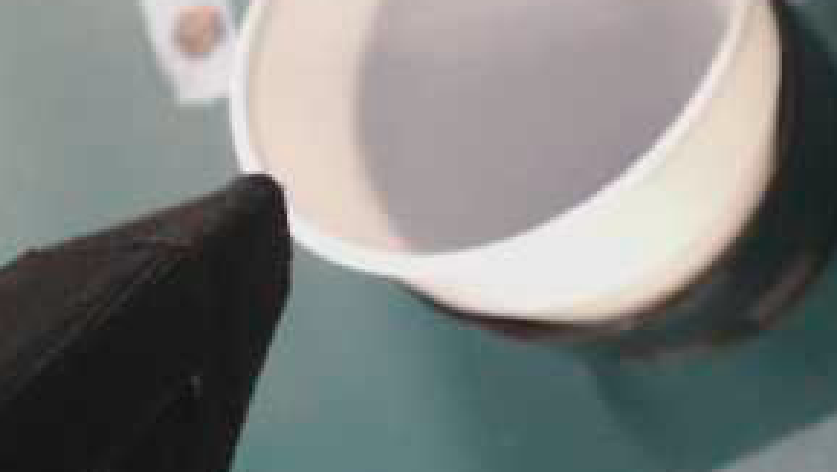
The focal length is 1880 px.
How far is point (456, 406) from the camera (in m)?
0.34
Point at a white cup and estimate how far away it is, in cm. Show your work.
Pixel: (508, 70)
Edges: (238, 50), (780, 50)
Span in pixels = 780 - 238 = 542 px
Physical span ≈ 7.9 cm
Depth = focal length × physical span / span in pixels = 1880 × 7.9 / 542 = 27.4 cm
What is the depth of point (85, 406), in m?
0.11
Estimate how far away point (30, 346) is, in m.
0.11
